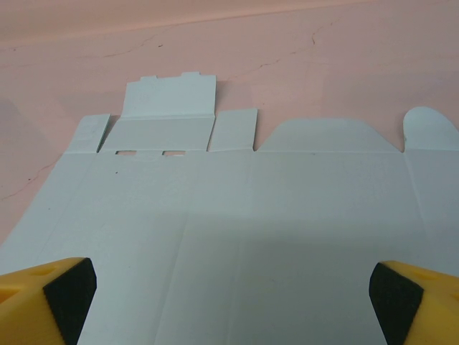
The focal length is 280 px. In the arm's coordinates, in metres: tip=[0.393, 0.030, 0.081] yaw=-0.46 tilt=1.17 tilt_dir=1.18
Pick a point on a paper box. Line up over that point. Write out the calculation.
Paper box: pixel (237, 194)
Spot straight below the gripper: (253, 320)
Gap right in the image ≈ -0.008 m
Gap up in the image ≈ 0.080 m
Image right, in the arm's axes = (cos(yaw), sin(yaw)) = (cos(-0.46), sin(-0.46)) = (0.896, -0.444)
Image up, in the arm's axes = (-sin(yaw), cos(yaw)) = (0.444, 0.896)
Move = gap right * image right + gap up * image up = -0.008 * (0.896, -0.444) + 0.080 * (0.444, 0.896) = (0.028, 0.075) m
Goal = tip + move = (0.393, 0.030) + (0.028, 0.075) = (0.421, 0.105) m
Distance to move = sqrt(0.028^2 + 0.075^2) = 0.080 m
Lined up before moving (within 0.02 m)? 0.080 >= 0.02, so no
